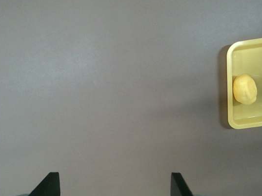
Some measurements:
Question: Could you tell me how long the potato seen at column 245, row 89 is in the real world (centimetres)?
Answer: About 8.7 cm

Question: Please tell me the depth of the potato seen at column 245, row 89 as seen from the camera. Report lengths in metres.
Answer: About 0.531 m

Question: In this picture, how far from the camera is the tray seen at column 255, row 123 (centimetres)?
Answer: About 58.6 cm

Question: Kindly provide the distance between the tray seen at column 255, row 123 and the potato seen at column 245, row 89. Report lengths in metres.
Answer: About 0.131 m

